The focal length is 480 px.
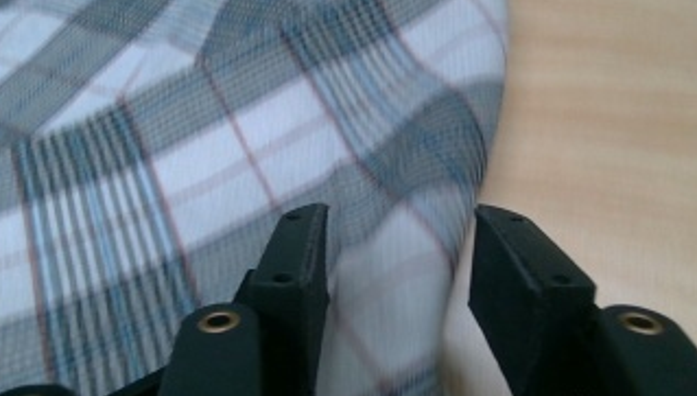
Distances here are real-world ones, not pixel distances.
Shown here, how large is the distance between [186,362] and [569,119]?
0.150 metres

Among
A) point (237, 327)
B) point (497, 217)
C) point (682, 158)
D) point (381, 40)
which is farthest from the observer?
point (381, 40)

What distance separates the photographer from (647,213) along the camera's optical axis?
0.139 meters

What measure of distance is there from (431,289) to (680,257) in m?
0.080

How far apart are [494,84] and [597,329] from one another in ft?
0.378

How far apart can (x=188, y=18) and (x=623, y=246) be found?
19.1 centimetres

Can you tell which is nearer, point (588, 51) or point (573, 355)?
point (573, 355)

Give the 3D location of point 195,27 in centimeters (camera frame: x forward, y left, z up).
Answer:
(20.6, 6.5, 7.3)

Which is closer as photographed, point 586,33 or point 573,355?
point 573,355

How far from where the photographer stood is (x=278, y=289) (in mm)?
72

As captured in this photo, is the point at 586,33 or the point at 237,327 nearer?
the point at 237,327

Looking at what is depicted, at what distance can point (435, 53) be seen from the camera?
6.88 inches

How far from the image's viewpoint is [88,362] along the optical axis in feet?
0.356

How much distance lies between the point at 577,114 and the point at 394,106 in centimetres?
6.4

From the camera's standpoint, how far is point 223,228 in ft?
0.447

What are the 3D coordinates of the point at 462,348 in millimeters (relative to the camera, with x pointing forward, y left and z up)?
(99, -24, -32)

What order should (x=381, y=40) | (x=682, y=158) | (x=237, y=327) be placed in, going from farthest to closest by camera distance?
1. (x=381, y=40)
2. (x=682, y=158)
3. (x=237, y=327)

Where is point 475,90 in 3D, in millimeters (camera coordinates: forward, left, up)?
(161, -43, 36)

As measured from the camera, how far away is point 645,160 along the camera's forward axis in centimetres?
15.1

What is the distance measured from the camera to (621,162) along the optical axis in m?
0.151

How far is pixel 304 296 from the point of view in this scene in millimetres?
73

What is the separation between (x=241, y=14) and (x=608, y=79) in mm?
149

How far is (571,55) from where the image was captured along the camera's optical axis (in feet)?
0.602
